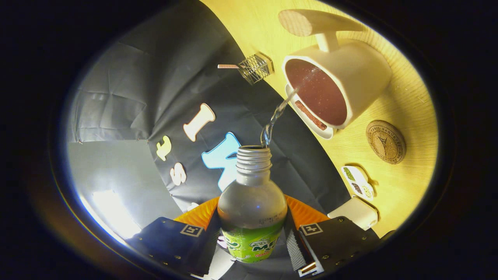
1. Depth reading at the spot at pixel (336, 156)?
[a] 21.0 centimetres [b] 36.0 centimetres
b
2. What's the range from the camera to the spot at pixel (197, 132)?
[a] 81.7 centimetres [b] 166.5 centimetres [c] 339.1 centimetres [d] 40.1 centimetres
a
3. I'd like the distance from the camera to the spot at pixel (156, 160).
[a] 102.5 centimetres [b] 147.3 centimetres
a
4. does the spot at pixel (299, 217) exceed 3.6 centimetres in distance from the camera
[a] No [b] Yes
b
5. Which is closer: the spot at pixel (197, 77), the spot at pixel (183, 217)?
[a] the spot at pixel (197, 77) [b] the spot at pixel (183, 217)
b
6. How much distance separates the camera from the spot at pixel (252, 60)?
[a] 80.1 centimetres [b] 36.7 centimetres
b
